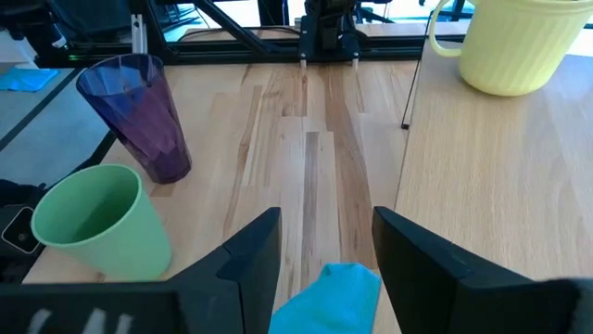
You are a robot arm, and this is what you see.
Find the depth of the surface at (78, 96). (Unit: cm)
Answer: 218.1 cm
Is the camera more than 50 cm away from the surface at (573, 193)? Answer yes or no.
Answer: no
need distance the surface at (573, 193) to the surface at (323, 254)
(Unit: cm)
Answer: 22.8 cm
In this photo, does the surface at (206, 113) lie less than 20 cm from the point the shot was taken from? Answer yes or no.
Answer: no
